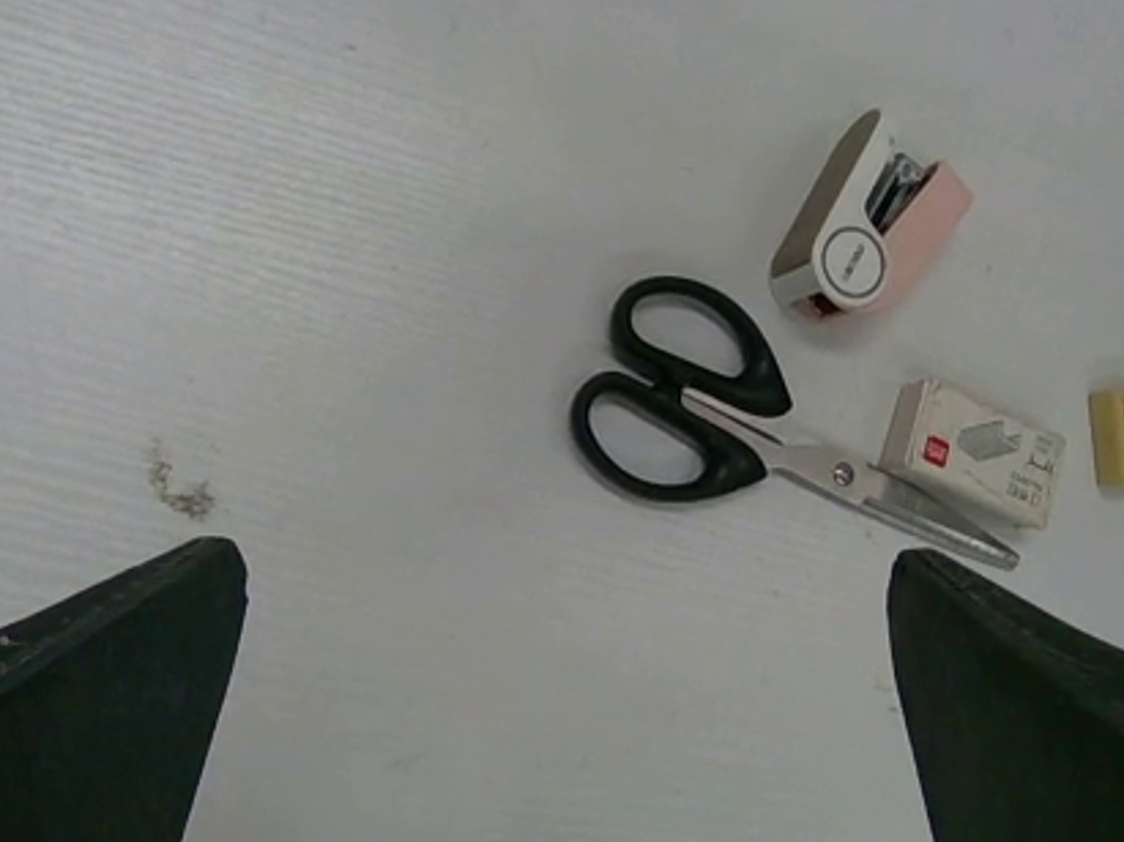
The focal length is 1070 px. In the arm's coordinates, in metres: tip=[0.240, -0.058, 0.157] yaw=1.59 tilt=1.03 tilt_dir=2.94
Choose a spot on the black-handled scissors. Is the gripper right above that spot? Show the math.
Black-handled scissors: at (723, 414)
Going straight down, the gripper lands at: (397, 563)
Error right in the image: about 0.093 m
Error up in the image: about 0.043 m
Image right, in the arm's axes = (cos(yaw), sin(yaw)) = (cos(1.59), sin(1.59)) = (-0.019, 1.000)
Image up, in the arm's axes = (-sin(yaw), cos(yaw)) = (-1.000, -0.019)
Move = error right * image right + error up * image up = 0.093 * (-0.019, 1.000) + 0.043 * (-1.000, -0.019) = (-0.045, 0.092) m
Goal = tip + move = (0.240, -0.058) + (-0.045, 0.092) = (0.195, 0.034) m
Length of the move = sqrt((-0.045)^2 + 0.092^2) = 0.102 m
Lined up (within 0.02 m)? 0.102 >= 0.02, so no
